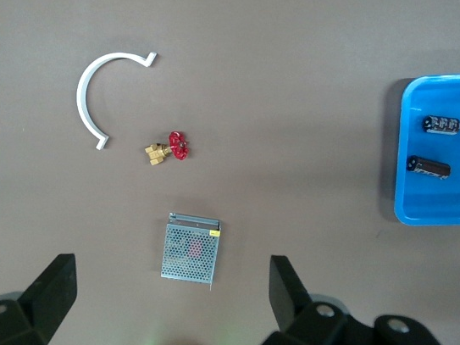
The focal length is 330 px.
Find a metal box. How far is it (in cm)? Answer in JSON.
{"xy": [191, 242], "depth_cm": 61.0}
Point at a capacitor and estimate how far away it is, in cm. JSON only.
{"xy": [417, 164], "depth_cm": 56.9}
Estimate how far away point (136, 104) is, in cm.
60.0
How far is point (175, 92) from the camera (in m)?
0.59
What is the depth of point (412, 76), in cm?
56.8
